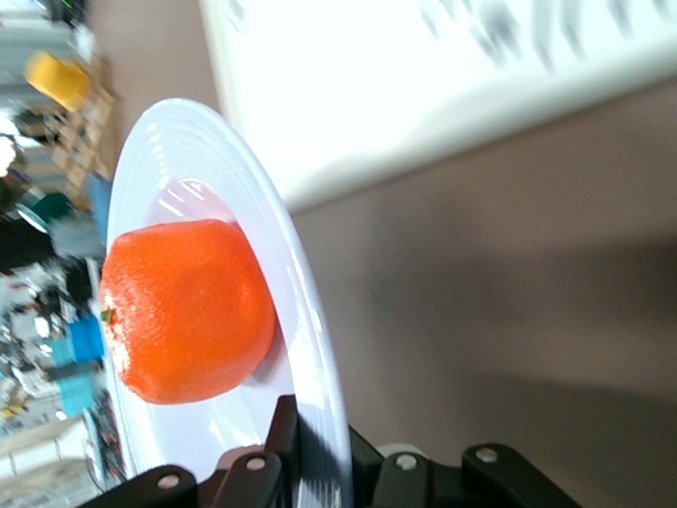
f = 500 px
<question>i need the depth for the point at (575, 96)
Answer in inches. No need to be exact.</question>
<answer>7in</answer>
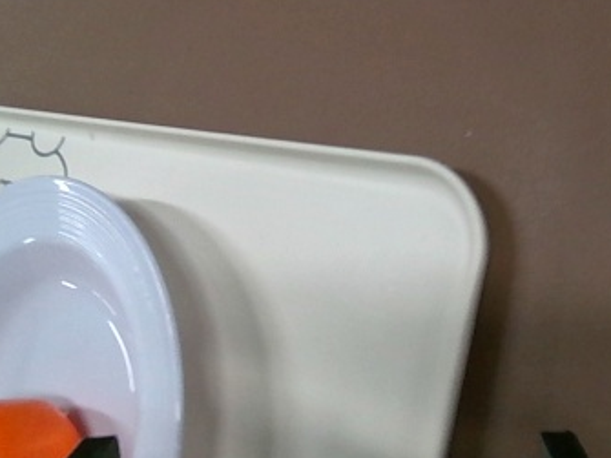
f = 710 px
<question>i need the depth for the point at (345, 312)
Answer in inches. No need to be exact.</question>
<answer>11in</answer>
